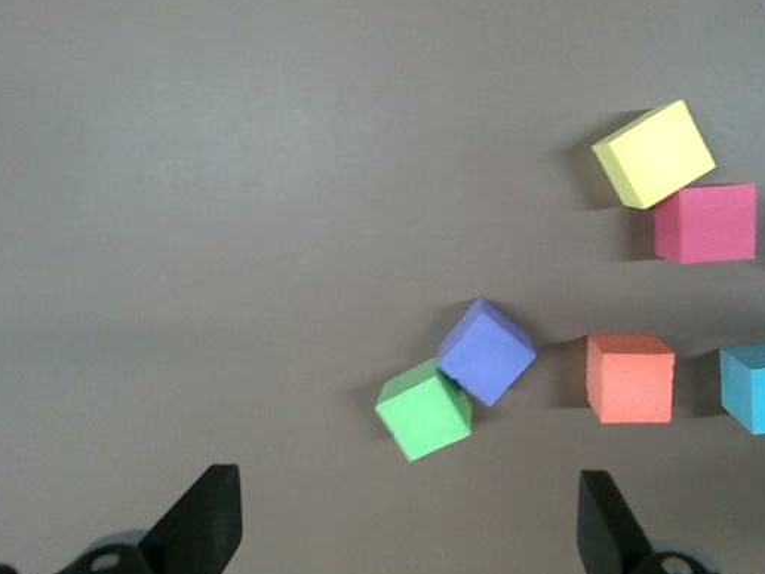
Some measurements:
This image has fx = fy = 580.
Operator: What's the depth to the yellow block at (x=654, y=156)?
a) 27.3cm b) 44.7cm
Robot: b
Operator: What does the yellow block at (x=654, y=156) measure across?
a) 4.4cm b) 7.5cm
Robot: b
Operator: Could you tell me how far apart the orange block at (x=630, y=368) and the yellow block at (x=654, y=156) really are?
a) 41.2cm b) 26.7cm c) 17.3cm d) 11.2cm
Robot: c
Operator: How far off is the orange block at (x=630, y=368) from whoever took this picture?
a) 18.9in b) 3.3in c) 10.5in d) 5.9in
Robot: a
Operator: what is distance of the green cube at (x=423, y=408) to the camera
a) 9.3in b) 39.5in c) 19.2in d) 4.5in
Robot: c
